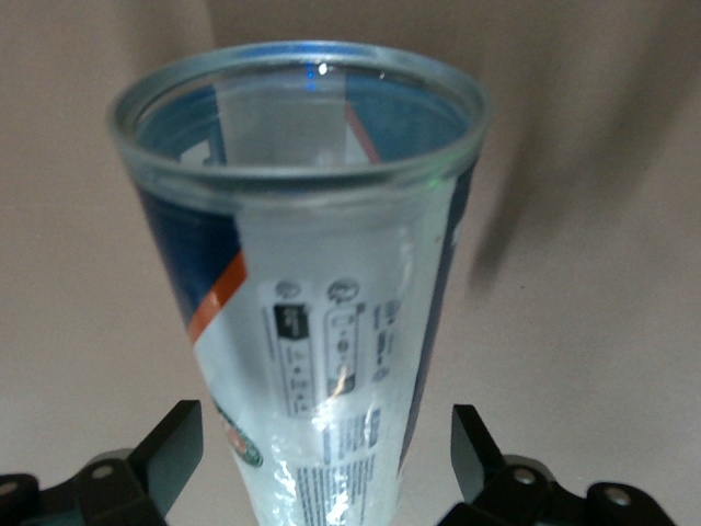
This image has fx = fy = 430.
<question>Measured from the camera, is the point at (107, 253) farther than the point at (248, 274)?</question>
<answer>Yep.</answer>
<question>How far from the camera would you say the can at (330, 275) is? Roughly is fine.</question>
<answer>72 mm.</answer>
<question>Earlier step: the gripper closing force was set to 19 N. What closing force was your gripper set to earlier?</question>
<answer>19 N</answer>
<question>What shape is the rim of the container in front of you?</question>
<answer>Round</answer>
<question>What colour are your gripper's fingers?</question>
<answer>The gripper's fingers are black.</answer>
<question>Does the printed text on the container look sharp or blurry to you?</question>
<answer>Blurry</answer>
